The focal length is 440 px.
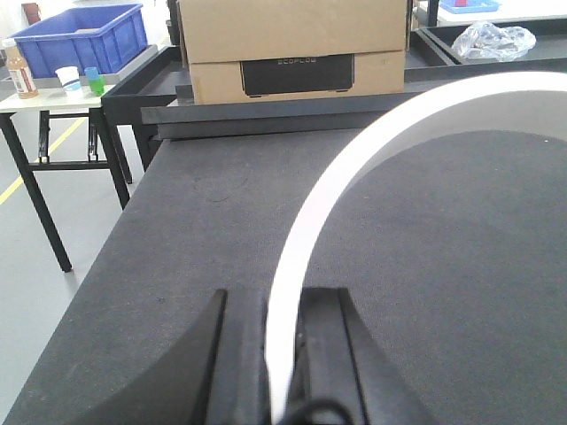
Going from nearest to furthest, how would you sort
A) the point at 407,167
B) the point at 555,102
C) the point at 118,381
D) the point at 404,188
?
1. the point at 555,102
2. the point at 118,381
3. the point at 404,188
4. the point at 407,167

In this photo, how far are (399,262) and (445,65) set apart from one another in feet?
3.411

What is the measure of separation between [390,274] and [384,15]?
580 mm

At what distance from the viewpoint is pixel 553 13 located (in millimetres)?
2118

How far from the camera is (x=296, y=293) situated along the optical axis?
0.097 metres

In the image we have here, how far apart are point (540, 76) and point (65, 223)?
7.747ft

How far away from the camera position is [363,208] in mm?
726

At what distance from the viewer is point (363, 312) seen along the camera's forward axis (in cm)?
53.3

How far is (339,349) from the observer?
0.081m

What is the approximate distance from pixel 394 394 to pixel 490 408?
0.432 m

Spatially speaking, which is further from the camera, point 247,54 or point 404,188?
point 247,54

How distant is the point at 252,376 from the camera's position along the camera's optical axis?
0.076 meters

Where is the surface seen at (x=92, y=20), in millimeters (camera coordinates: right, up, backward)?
(-749, 713, -1869)

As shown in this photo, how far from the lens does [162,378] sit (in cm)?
7.4

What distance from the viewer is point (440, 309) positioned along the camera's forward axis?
0.527 m

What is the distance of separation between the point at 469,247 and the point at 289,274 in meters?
0.593

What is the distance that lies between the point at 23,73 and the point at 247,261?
4.175 ft

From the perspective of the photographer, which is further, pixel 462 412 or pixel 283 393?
pixel 462 412

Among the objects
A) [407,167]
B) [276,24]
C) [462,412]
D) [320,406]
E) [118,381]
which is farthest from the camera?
[276,24]

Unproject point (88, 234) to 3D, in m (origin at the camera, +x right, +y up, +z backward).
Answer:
(-0.871, -0.212, -2.111)

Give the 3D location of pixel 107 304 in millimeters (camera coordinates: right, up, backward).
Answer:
(-216, -152, -585)

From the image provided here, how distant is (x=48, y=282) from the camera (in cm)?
179.8

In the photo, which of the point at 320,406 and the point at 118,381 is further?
the point at 118,381
